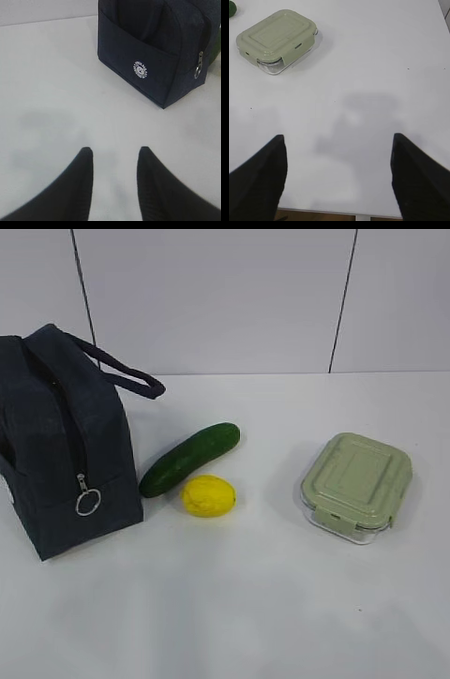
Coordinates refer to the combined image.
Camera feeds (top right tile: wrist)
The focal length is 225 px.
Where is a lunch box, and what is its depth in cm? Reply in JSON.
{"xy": [277, 41], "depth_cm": 41.1}
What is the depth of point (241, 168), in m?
0.085
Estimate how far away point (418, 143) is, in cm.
37.5
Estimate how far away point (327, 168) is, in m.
0.342
